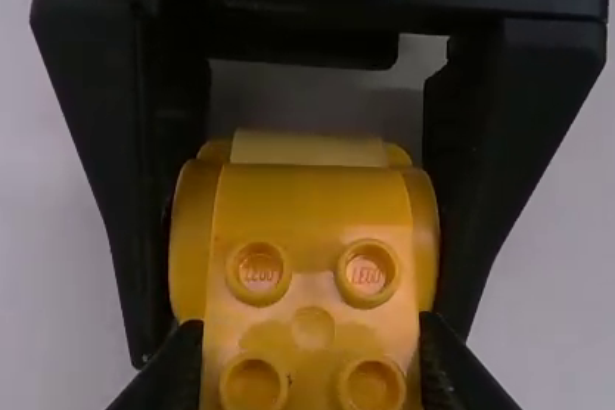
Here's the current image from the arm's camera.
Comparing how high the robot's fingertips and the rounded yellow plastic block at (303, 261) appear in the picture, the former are lower.
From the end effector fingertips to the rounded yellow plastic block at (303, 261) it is 0.7 in.
